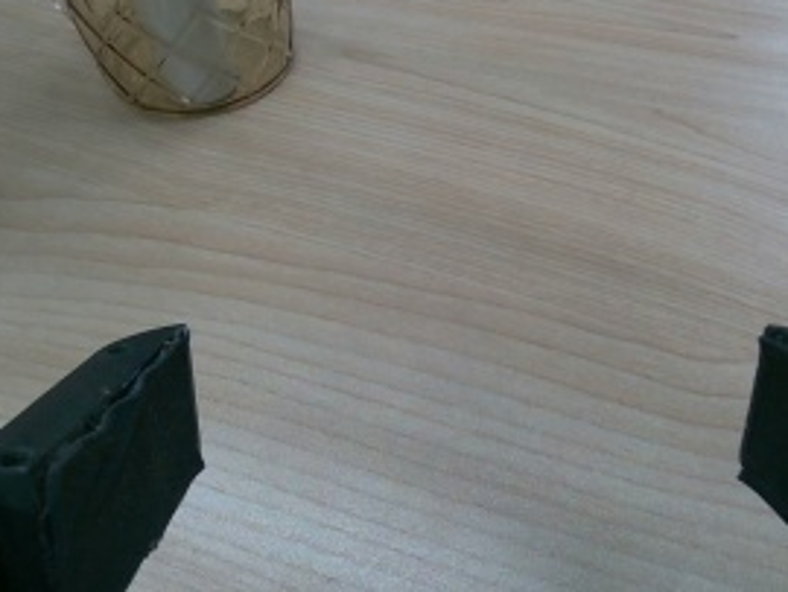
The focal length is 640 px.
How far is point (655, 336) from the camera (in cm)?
16.6
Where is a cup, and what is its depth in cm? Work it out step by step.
Position in the image: (185, 24)
Endpoints: (83, 37), (290, 37)
Size in pixels = 290 − 83 = 207 px
True size ≈ 6.7 cm
Depth = focal length × true size / size in pixels = 640 × 6.7 / 207 = 20.7 cm
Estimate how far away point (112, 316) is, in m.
0.17
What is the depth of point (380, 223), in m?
0.19
